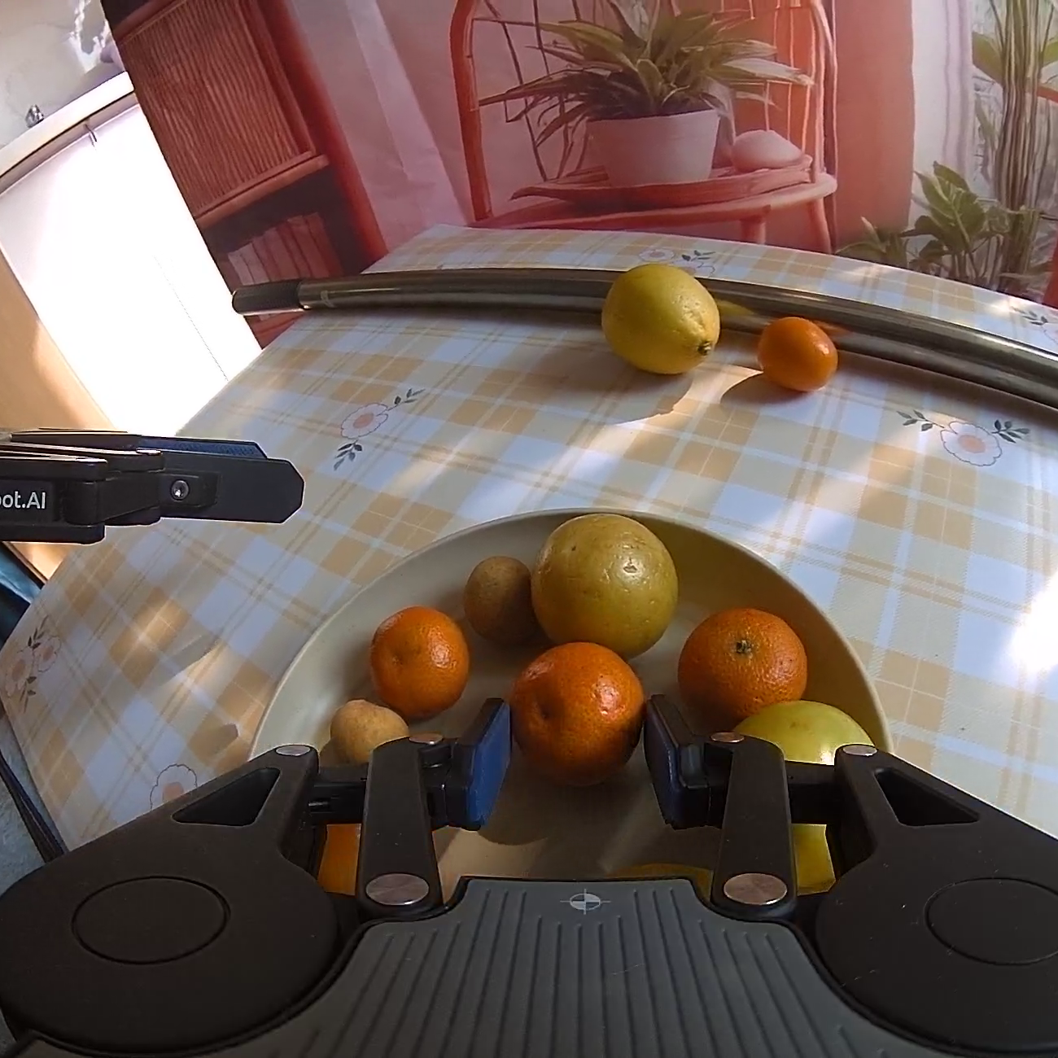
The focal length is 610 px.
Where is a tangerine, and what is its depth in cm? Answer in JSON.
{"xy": [417, 648], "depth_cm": 18.5}
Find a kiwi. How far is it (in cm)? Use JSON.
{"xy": [499, 589], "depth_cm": 19.9}
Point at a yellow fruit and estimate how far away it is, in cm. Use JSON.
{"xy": [657, 313], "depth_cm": 26.5}
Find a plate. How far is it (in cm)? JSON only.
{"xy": [544, 832], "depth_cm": 17.0}
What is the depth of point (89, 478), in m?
0.11
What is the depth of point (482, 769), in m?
0.10
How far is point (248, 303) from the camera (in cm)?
50.0
